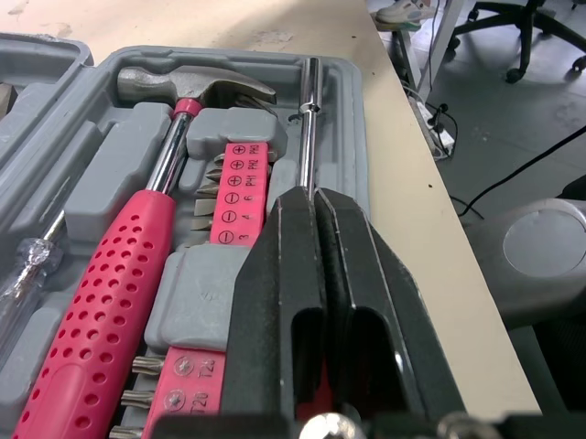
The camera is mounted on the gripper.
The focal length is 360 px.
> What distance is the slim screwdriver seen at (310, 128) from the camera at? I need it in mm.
About 139 millimeters.
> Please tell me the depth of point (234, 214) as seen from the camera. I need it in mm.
About 113 millimeters.
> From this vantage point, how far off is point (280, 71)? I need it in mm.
About 175 millimeters.
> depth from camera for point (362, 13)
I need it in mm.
About 262 millimeters.
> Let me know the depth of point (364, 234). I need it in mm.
About 72 millimeters.
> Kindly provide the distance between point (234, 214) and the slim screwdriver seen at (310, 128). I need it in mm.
About 49 millimeters.
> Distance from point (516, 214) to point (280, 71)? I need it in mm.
About 184 millimeters.
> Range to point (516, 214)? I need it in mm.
About 242 millimeters.
